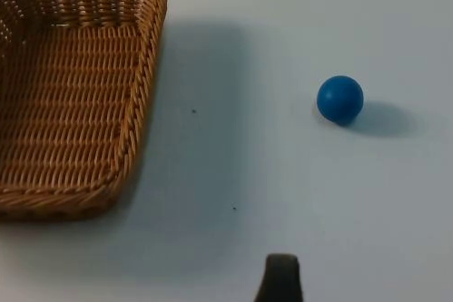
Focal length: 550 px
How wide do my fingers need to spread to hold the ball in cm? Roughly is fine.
About 4 centimeters.

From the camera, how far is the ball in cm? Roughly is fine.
50 centimeters, roughly.

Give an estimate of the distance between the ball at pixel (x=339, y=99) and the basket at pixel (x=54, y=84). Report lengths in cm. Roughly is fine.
Around 28 centimeters.

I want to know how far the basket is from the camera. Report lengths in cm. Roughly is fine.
55 centimeters, roughly.

